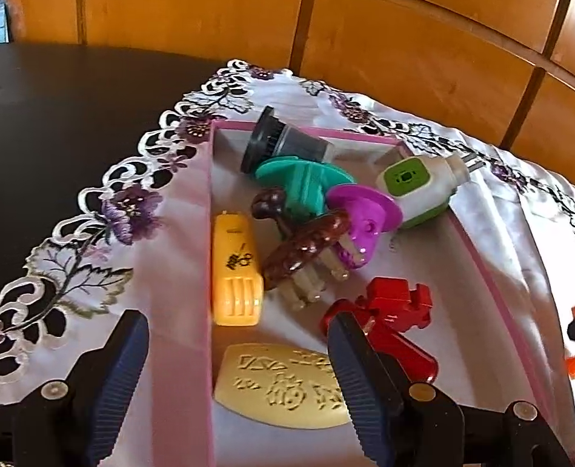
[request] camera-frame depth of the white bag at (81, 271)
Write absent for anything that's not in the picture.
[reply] absent
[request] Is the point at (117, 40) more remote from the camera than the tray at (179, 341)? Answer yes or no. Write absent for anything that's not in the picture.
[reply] Yes.
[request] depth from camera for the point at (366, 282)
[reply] 251 millimeters.
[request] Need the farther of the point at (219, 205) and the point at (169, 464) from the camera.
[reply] The point at (219, 205).
